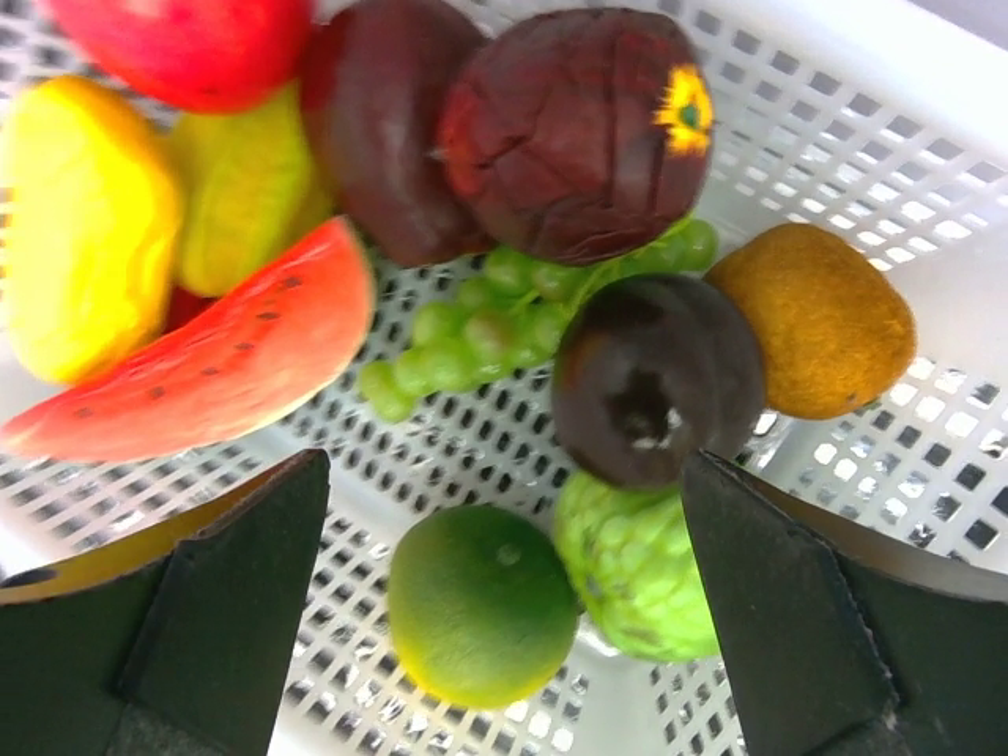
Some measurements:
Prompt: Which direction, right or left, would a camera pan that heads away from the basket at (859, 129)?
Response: Left.

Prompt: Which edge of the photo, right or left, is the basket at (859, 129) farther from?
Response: Left.

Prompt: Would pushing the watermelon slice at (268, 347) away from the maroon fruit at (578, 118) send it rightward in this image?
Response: No.

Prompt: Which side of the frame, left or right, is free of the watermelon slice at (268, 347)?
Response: Right.

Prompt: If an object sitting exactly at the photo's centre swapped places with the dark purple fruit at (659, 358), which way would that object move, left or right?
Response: Right.

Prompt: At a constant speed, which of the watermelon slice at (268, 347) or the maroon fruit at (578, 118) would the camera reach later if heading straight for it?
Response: The watermelon slice.

